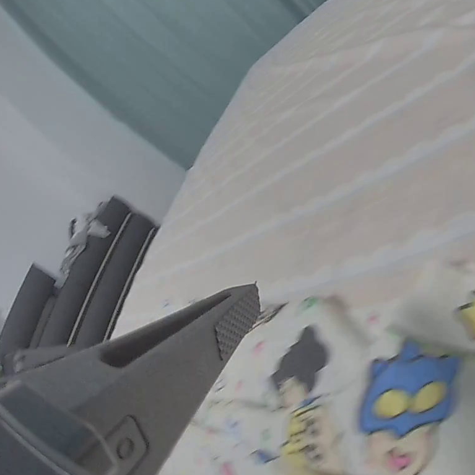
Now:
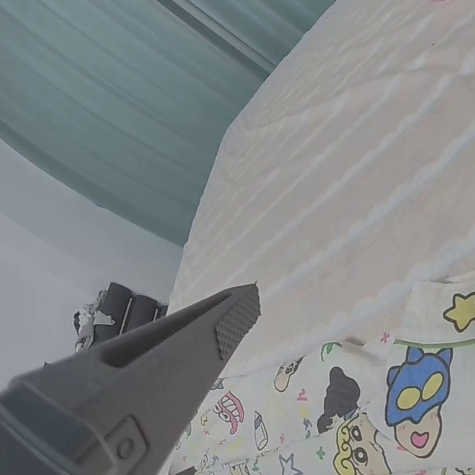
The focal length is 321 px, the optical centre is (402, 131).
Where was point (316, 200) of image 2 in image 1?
[328, 143]
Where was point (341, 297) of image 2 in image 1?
[332, 248]
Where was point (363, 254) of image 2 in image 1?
[366, 207]
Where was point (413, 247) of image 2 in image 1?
[423, 209]
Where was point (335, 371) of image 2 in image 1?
[306, 331]
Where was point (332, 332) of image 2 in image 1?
[313, 285]
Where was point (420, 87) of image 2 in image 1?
[464, 44]
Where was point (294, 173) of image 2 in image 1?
[311, 113]
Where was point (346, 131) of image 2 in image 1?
[374, 78]
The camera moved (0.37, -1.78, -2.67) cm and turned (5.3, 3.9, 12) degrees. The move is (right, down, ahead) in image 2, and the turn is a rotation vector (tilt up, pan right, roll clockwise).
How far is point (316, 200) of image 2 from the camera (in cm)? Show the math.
In image 1: (328, 143)
Lens distortion: small
Without the rotation = (328, 143) rotated by (-5.3, -3.9, -12) degrees = (311, 191)
Disparity in y = 191 − 200 = -9 px, too small to triangulate
Depth by eye ≈ 37.0 cm
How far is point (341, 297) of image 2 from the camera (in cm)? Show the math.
In image 1: (332, 248)
Lens distortion: too large to triangulate
Depth by eye ≈ 25.0 cm
